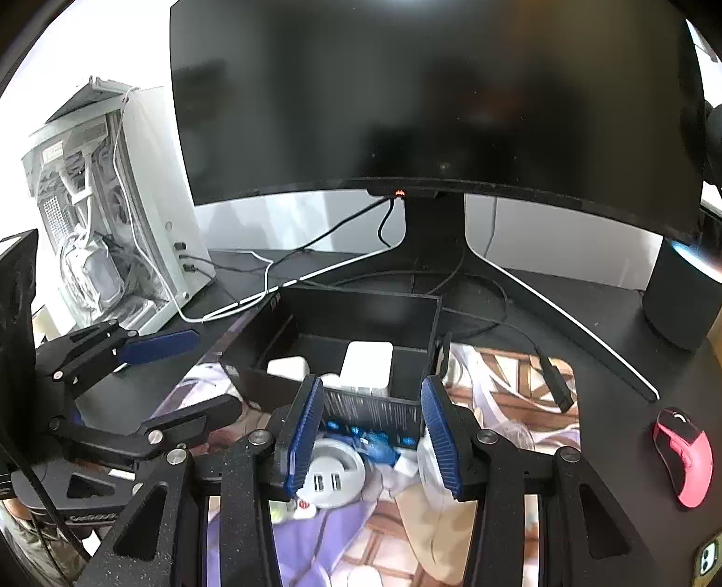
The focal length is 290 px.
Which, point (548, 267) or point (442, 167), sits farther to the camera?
point (548, 267)

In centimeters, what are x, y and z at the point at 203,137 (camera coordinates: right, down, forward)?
(-20.3, -20.3, 28.8)

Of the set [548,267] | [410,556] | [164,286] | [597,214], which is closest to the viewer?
[410,556]

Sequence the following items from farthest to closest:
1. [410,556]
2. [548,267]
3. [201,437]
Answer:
[548,267] → [410,556] → [201,437]

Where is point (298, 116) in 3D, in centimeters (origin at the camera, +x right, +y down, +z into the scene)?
(-6.2, -17.4, 23.7)

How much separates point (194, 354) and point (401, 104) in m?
0.387

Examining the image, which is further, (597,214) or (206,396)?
(206,396)

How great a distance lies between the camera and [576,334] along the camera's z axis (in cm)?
27.0

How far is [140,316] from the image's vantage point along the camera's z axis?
387mm

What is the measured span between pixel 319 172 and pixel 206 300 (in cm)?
33.3

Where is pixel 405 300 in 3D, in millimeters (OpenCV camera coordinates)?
(41, 7, 268)

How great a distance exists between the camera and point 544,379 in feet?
0.786

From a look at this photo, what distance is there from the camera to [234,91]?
0.784 ft

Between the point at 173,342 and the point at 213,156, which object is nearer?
the point at 173,342

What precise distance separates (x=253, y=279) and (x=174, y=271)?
5.94 inches

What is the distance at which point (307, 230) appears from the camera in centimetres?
73.8

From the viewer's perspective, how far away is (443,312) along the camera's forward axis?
0.354m

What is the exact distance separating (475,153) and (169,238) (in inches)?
18.38

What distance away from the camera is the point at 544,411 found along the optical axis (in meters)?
0.210

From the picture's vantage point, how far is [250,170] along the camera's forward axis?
0.294 m

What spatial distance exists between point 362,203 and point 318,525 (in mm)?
607

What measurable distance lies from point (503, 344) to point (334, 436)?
0.685ft

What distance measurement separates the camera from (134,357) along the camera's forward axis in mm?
135
